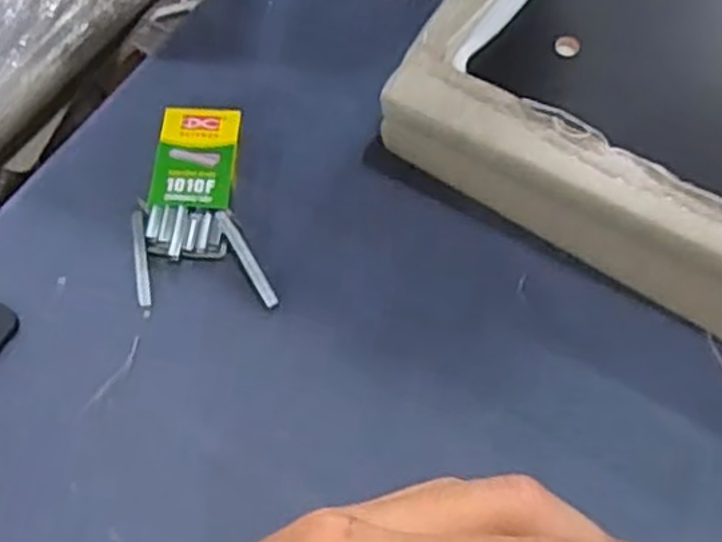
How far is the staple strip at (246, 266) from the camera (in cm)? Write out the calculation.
Opposite edges: (219, 211), (275, 307)
Real span ~ 10.2 cm
Span in pixels = sqrt((275 - 219)**2 + (307 - 211)**2) = 111 px
Focal length ~ 840 px
Depth = focal length * real span / span in pixels = 840 * 10.2 / 111 = 77.2 cm
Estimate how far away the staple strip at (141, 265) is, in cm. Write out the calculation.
Opposite edges: (136, 210), (145, 309)
Real span ~ 9.2 cm
Span in pixels = sqrt((145 - 136)**2 + (309 - 210)**2) = 99 px
Depth = focal length * real span / span in pixels = 840 * 9.2 / 99 = 78.1 cm
